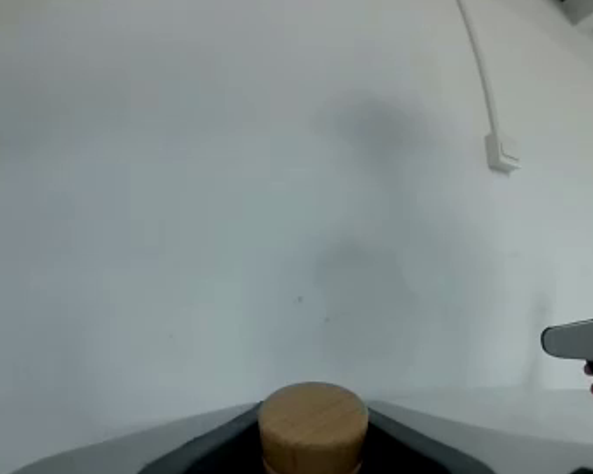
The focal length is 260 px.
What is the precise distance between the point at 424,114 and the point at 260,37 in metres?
0.39

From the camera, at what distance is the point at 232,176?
466 millimetres

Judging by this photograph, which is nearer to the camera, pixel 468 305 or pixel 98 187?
pixel 98 187

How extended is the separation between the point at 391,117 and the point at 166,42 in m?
0.50

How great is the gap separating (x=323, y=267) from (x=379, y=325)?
0.16 meters

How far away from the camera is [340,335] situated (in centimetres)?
46.4

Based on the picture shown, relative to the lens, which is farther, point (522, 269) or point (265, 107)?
point (522, 269)

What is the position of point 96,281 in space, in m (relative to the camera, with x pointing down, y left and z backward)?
(0.072, 0.367, -0.413)

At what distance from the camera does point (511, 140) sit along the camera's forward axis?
53.6 centimetres

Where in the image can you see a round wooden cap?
(313, 431)

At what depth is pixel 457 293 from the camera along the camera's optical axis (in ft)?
1.66

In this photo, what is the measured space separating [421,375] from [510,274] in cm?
33.6

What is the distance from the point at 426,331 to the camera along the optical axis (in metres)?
0.49

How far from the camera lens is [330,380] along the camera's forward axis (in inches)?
17.77

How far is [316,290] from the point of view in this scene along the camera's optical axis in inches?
18.36

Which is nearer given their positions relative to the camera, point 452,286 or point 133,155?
point 133,155

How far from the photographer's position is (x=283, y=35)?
1.679 feet

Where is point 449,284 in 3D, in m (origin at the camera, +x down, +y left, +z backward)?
(0.095, -0.324, -0.503)
